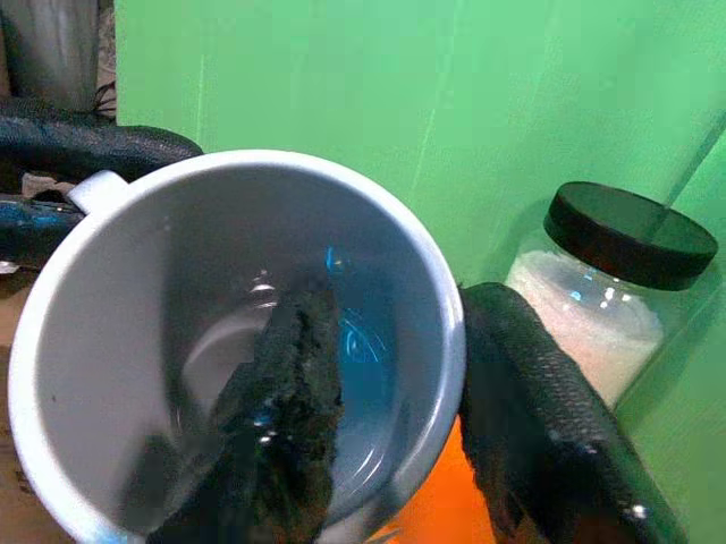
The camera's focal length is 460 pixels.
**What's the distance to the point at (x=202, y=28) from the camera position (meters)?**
0.343 m

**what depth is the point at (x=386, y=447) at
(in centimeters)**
10.3 cm

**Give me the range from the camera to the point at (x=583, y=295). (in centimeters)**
27.8 cm

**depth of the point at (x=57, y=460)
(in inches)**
2.9 in

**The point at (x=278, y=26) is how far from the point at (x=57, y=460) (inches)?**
13.0 in

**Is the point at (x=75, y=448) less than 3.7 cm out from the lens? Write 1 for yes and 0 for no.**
0

